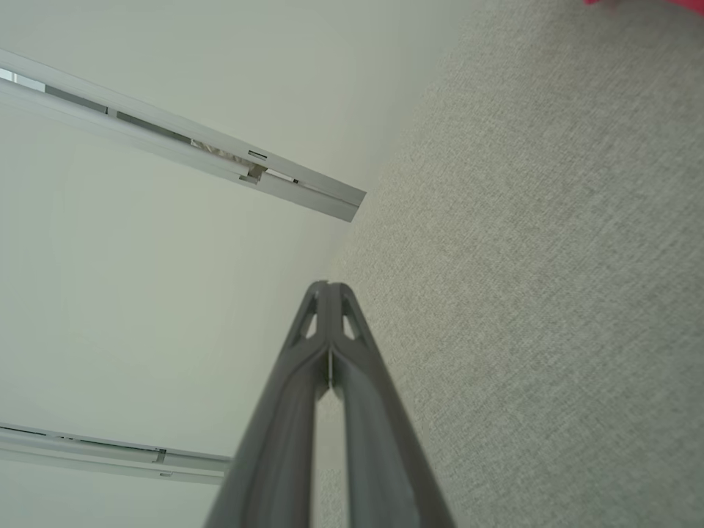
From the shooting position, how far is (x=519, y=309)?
185mm

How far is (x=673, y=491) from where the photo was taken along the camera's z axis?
118 mm

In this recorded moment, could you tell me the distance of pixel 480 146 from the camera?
9.64 inches

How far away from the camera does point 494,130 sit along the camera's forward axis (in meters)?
0.237

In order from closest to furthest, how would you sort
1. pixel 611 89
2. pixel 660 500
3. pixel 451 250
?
pixel 660 500
pixel 611 89
pixel 451 250

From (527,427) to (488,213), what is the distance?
0.116 m

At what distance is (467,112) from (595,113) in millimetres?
110

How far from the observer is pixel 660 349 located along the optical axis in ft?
0.430

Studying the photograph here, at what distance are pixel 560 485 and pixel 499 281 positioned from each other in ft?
0.306

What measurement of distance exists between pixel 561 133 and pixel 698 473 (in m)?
0.150

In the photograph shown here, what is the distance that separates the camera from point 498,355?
0.618ft

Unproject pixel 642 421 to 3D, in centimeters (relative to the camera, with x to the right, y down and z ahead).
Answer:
(9.9, 5.4, 13.0)

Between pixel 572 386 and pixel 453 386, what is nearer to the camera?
pixel 572 386

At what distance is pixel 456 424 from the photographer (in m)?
0.201

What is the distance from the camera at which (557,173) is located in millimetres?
185

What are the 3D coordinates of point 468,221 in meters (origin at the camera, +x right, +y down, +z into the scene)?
(0.073, -0.027, 0.235)

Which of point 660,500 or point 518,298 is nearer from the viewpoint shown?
point 660,500

